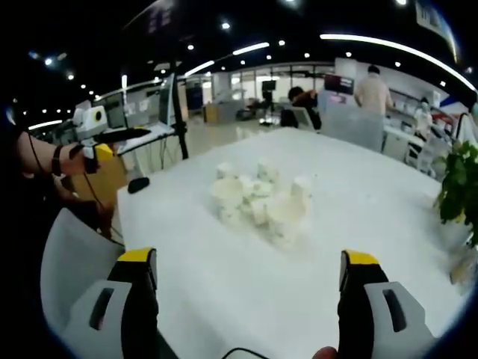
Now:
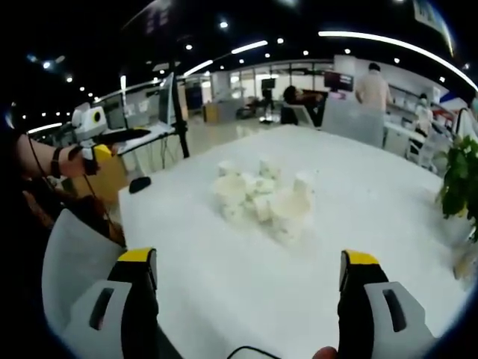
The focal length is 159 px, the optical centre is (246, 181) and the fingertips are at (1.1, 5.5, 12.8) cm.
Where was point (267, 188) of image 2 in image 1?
[265, 192]
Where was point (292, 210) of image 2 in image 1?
[289, 214]
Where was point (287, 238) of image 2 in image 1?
[283, 243]
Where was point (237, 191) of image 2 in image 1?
[235, 194]
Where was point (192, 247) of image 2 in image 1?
[189, 248]
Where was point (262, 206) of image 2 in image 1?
[259, 209]
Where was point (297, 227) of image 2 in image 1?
[293, 232]
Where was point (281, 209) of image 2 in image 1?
[277, 213]
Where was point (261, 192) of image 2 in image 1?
[258, 195]
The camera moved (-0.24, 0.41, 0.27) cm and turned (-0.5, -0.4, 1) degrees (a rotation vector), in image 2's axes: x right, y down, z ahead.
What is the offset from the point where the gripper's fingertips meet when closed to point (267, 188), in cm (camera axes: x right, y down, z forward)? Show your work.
In image 1: (265, 192)
Lens distortion: small
Corrected for the turn = (265, 192) rotated by (0.5, 0.4, -1) degrees = (266, 190)
Parallax in y = 190 − 188 = 2 px, too small to triangulate
Estimated depth ≈ 36.5 cm
Right of the camera = (x − centre x) × depth / focal length = (267 − 246) × 36.5 / 159 = 4.8 cm
Down from the camera = (y − centre y) × depth / focal length = (188 − 181) × 36.5 / 159 = 1.6 cm
From the fingertips = (right, down, depth) − fingertips = (4.8, 1.6, 36.5) − (1.1, 5.5, 12.8) = (3.7, -3.9, 23.7) cm
Between the fingers? no
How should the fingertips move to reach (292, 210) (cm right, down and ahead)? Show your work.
In image 1: (289, 214)
Lens distortion: small
Corrected for the turn = (289, 214) rotated by (0.5, 0.4, -1) degrees = (291, 212)
Parallax in y = 212 − 210 = 2 px, too small to triangulate
Estimated depth ≈ 25.5 cm
Right of the camera ≈ 7.6 cm
Down from the camera ≈ 4.7 cm
From the fingertips = (right, down, depth) − fingertips = (7.6, 4.7, 25.5) − (1.1, 5.5, 12.8) = (6.5, -0.8, 12.7) cm
Between the fingers? no
